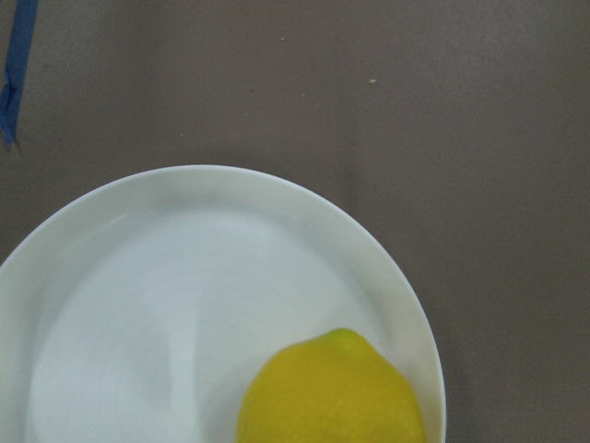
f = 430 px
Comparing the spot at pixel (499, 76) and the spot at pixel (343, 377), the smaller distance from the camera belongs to the spot at pixel (343, 377).
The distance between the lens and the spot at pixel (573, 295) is 18.0 centimeters.
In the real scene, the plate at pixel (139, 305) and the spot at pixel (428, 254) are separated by 12.0 centimeters, point to point.
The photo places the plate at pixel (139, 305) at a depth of 17.0 centimeters.
